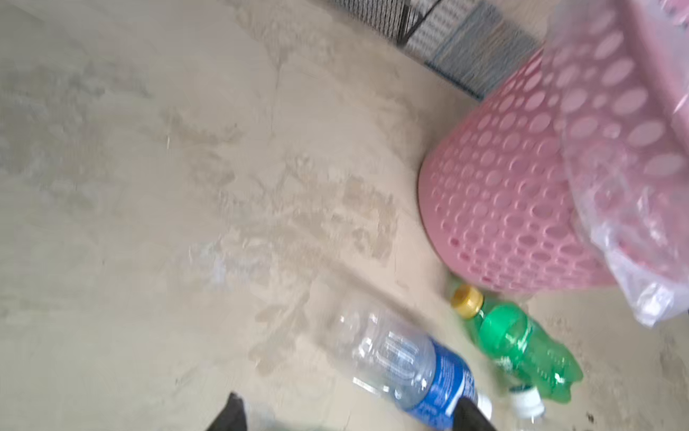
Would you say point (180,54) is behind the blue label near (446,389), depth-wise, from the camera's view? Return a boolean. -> true
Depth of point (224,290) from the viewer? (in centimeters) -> about 29.2 centimeters
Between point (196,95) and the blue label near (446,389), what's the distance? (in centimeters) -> about 32.7 centimeters
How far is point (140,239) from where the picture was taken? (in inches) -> about 10.8 inches
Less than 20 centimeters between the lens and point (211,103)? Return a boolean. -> false
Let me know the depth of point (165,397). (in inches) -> about 9.9 inches
